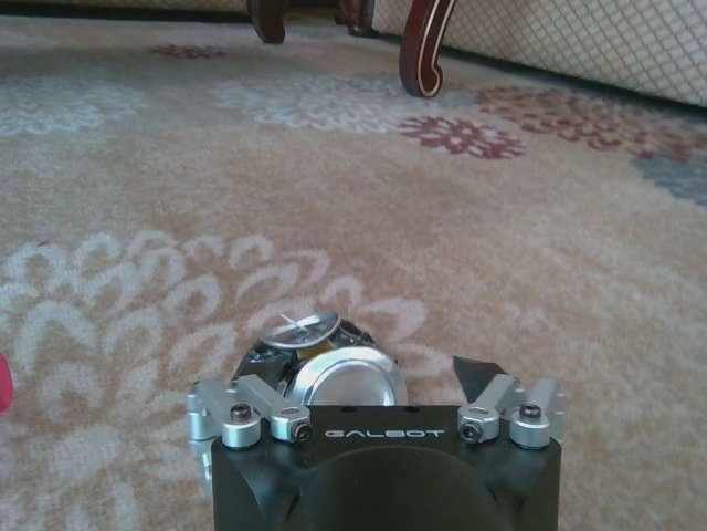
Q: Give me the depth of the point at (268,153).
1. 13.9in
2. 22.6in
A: 2. 22.6in
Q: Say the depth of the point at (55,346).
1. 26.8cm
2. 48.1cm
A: 1. 26.8cm
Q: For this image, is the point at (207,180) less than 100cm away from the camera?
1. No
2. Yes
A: 2. Yes
